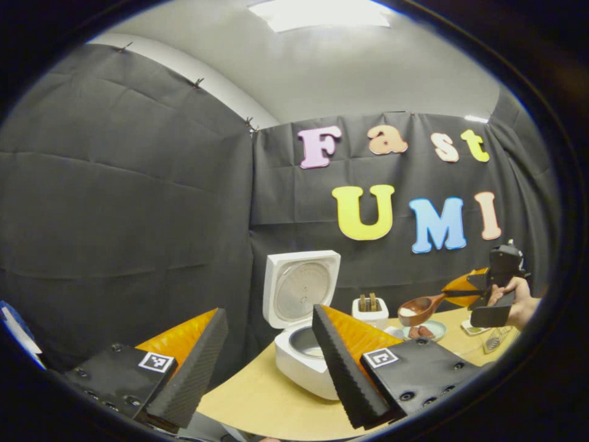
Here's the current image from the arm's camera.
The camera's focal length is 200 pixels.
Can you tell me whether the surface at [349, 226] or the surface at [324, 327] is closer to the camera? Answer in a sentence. Of the surface at [324, 327] and the surface at [349, 226], the one nearer the lens is the surface at [324, 327].
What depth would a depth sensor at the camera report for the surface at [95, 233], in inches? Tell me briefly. The surface at [95, 233] sits 14.2 inches from the camera.
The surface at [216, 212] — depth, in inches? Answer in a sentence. The distance from the camera to the surface at [216, 212] is 38.6 inches.
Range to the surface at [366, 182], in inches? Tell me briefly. The surface at [366, 182] sits 42.0 inches from the camera.
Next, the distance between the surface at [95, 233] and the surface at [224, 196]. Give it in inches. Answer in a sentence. A string stretched from the surface at [95, 233] to the surface at [224, 196] would measure 29.7 inches.
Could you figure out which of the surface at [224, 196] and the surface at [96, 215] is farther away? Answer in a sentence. Of the surface at [224, 196] and the surface at [96, 215], the one farther from the camera is the surface at [224, 196].
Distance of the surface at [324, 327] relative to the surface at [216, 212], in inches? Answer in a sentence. The segment joining the surface at [216, 212] and the surface at [324, 327] has a length of 38.5 inches.
